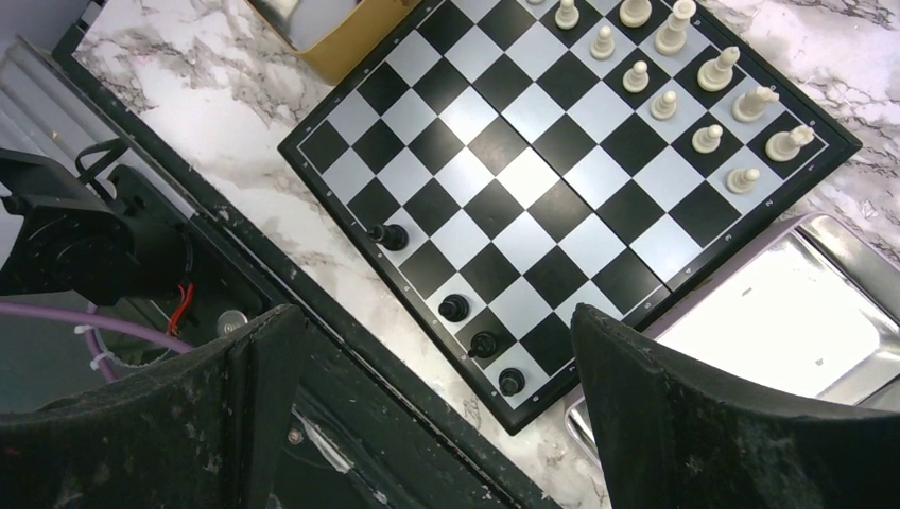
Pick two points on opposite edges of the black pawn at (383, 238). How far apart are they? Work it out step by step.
Actual span ≈ 2.7 cm
Edge pixels: (369, 238), (408, 238)
Apparent span = 408 - 369 = 39 px
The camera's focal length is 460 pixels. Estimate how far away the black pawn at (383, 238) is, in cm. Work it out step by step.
Distance from the camera = focal length × actual span / apparent span = 460 × 2.7 / 39 = 31.8 cm
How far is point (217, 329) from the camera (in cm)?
37.5
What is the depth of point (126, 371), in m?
0.398
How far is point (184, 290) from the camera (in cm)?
38.1
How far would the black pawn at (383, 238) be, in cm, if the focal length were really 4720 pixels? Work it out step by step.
Distance from the camera = focal length × actual span / apparent span = 4720 × 2.7 / 39 = 326.8 cm
